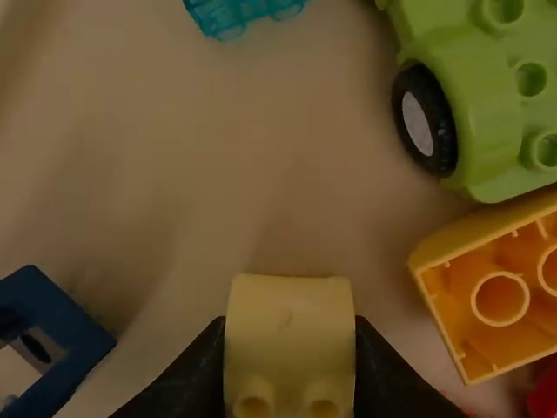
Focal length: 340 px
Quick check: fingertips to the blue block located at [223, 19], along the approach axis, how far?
1.3 in
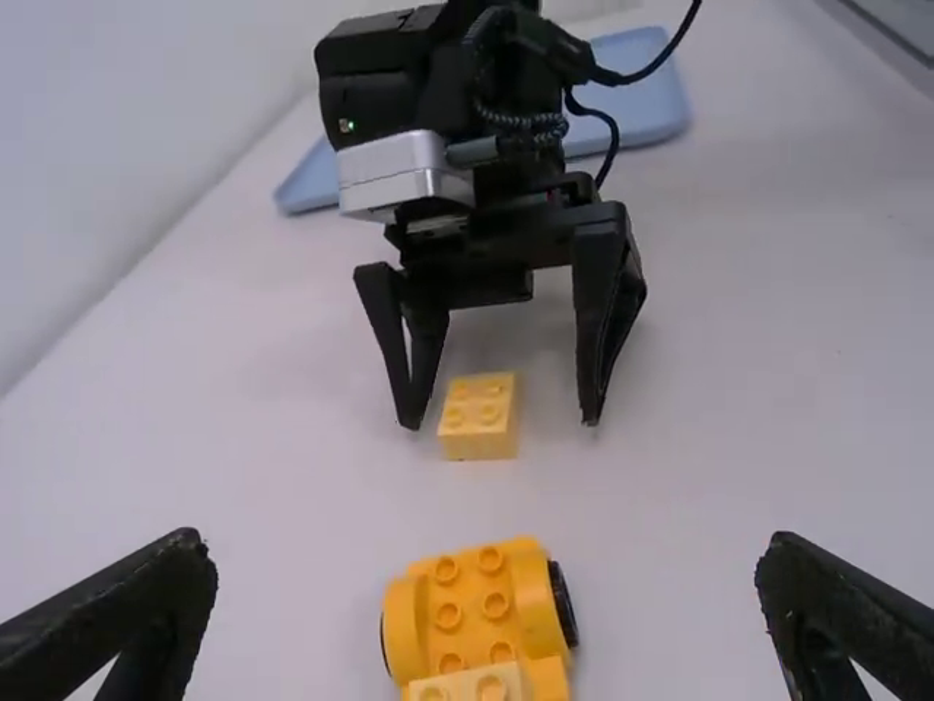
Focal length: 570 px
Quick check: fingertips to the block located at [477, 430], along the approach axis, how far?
5.5 in
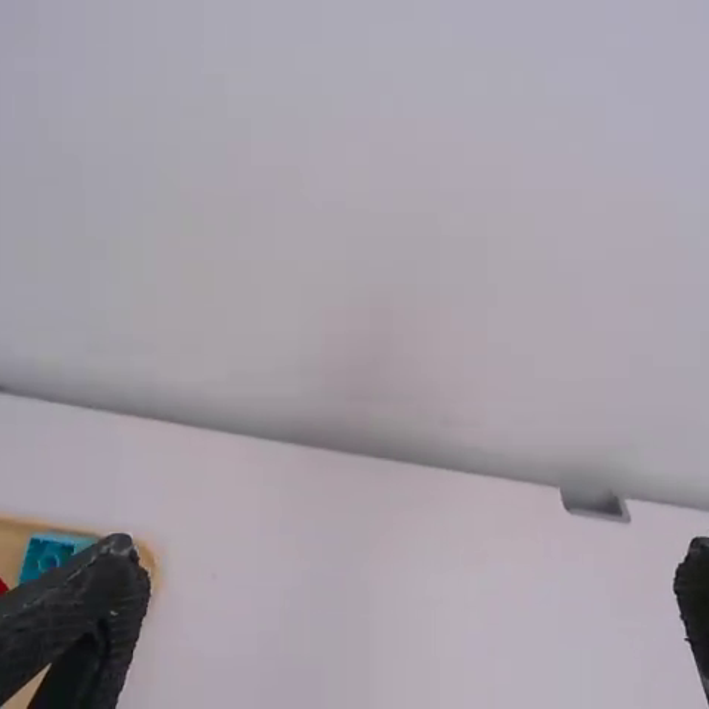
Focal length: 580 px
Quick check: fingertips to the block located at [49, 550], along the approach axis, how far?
8.7 in
